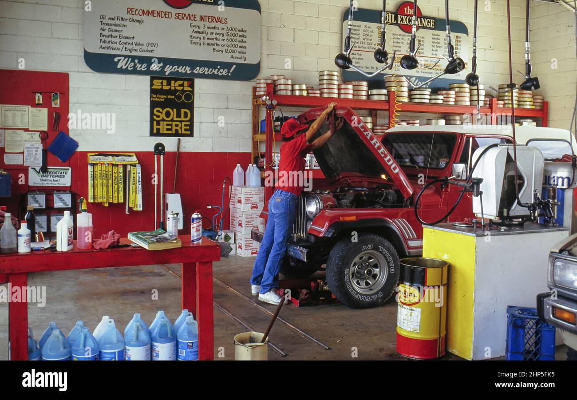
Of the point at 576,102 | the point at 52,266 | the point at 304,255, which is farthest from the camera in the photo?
the point at 304,255

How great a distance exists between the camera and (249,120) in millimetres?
8742

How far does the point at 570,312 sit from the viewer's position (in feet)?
9.82

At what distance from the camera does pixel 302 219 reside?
5.49 m

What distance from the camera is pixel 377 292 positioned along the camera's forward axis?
5.34 meters

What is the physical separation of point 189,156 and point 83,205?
5.20 m

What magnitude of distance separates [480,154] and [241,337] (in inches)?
90.4

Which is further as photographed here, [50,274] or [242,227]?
[242,227]

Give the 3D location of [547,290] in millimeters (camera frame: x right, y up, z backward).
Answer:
(1981, -688, -4133)

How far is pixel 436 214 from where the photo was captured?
560 centimetres

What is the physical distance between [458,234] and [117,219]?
18.1 feet

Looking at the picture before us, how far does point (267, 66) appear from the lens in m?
8.80

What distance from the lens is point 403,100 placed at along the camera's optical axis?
915cm

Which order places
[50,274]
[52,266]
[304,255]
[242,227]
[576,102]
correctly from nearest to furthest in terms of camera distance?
[52,266]
[576,102]
[304,255]
[50,274]
[242,227]

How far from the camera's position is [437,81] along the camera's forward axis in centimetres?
1012

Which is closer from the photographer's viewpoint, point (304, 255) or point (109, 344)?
point (109, 344)

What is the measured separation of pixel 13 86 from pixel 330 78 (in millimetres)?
4598

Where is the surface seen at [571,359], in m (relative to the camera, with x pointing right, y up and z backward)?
(1.68, -0.95, -3.21)

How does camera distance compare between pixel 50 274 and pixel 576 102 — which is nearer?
pixel 576 102

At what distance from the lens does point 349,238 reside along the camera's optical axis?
5230 mm

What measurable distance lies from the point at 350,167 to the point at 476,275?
7.99 ft

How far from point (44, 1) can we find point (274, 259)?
16.7ft

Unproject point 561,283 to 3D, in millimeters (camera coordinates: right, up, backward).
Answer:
(1579, -482, -3127)
